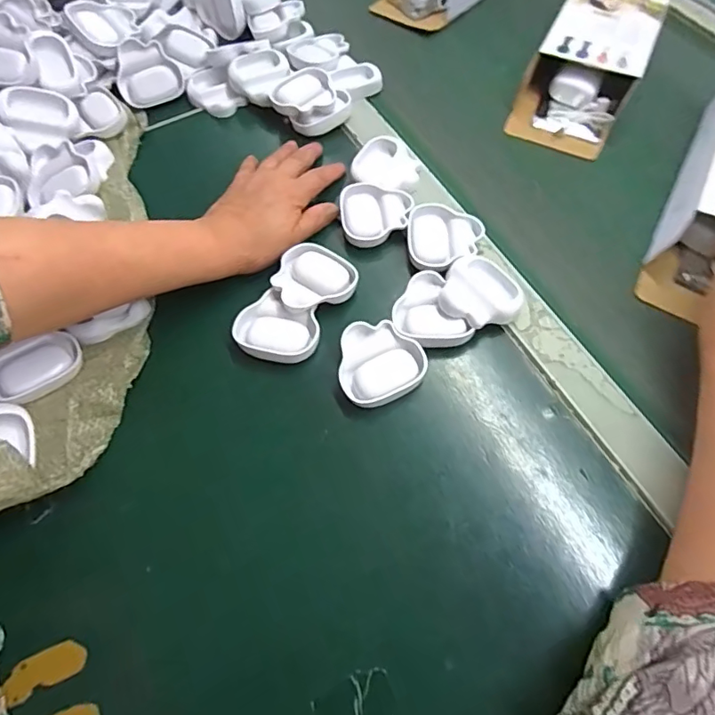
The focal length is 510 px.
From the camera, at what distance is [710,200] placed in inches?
14.69

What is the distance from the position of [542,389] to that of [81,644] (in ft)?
1.104

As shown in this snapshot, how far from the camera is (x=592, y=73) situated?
0.464 m

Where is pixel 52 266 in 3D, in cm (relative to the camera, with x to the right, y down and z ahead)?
(-18.9, -5.8, 31.8)

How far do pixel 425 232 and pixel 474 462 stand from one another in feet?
0.626

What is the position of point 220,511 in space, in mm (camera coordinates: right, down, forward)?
(-90, 101, 351)

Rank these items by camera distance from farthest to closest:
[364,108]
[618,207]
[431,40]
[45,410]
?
[431,40] → [364,108] → [618,207] → [45,410]

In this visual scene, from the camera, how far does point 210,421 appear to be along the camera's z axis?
37.6 centimetres

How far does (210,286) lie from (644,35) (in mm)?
472

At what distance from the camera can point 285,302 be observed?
390 mm

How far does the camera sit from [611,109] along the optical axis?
471mm

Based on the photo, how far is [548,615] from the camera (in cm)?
31.2

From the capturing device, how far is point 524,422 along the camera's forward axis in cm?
36.2

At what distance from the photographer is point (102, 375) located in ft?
1.280

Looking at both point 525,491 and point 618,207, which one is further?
point 618,207

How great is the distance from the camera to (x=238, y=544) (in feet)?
1.113

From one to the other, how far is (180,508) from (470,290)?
25.6cm

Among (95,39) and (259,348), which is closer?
(259,348)

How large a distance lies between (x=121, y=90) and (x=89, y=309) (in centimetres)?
29.3

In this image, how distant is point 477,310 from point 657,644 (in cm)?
21.9

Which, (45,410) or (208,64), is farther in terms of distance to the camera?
(208,64)

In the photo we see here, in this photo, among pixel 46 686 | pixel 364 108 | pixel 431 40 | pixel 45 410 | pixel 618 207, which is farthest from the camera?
pixel 431 40

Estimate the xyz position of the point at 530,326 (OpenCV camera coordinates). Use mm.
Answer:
(135, -25, 389)
